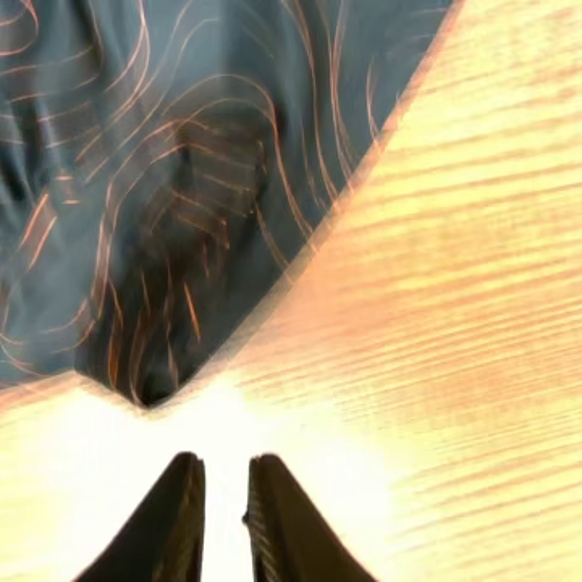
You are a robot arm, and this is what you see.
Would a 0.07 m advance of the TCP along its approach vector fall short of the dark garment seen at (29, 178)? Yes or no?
yes
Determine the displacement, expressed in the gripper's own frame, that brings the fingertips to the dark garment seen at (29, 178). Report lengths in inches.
3.0 to the left, 1.0 up, 5.1 forward
